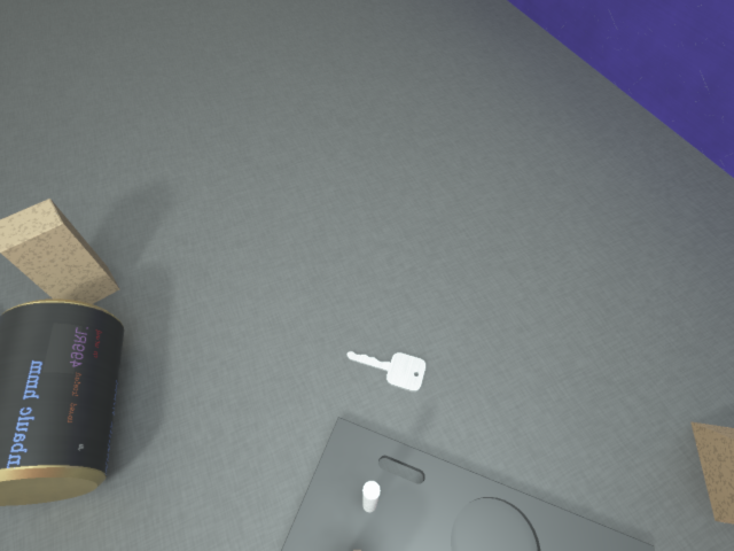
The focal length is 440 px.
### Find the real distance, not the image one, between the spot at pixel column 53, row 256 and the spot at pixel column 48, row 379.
approximately 0.099 m

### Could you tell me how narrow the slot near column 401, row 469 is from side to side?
approximately 0.009 m

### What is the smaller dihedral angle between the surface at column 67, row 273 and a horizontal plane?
approximately 90°

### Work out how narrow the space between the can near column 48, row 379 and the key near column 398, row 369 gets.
approximately 0.159 m

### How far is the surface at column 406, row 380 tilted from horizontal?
approximately 1°

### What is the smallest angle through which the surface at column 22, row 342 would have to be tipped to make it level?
approximately 0°

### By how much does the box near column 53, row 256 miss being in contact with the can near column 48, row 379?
approximately 0.031 m

